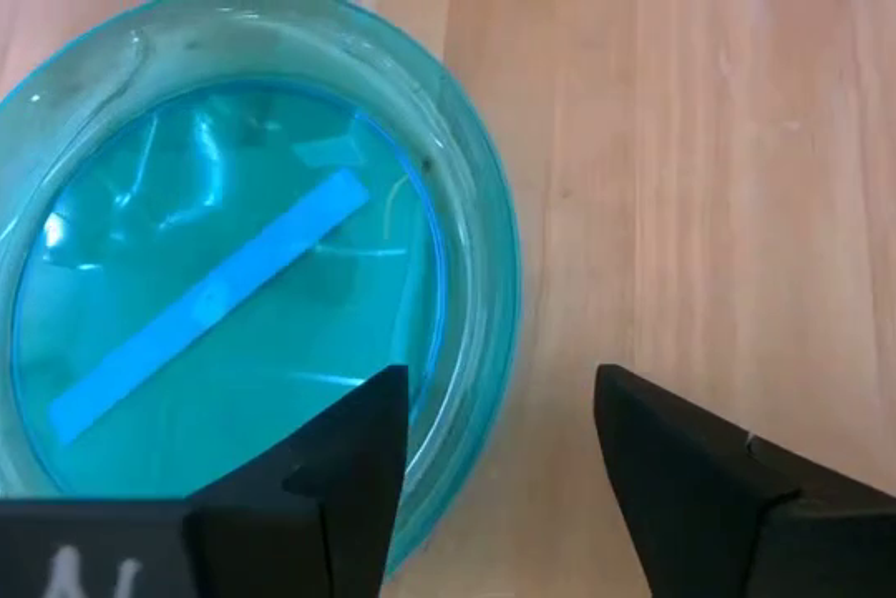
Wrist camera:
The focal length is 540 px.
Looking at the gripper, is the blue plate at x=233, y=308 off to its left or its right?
Left

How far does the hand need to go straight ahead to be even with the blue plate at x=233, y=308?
About 2.0cm

